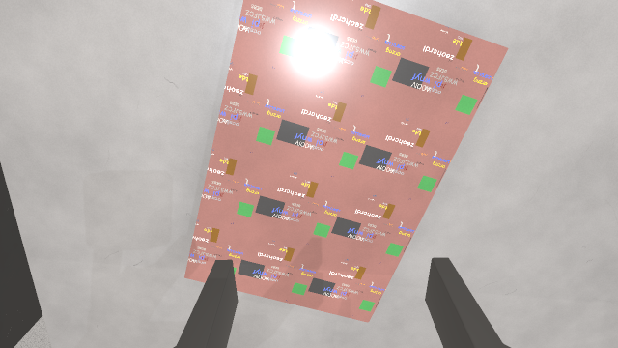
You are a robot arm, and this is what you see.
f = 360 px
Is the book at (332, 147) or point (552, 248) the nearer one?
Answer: the book at (332, 147)
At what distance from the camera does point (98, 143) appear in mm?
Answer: 249 mm
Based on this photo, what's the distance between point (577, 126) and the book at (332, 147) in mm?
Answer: 172 mm
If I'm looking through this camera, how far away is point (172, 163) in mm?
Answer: 255 mm
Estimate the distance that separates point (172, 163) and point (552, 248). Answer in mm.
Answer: 299 mm
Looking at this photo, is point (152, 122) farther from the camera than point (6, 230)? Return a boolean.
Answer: false
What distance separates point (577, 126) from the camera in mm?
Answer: 242 mm
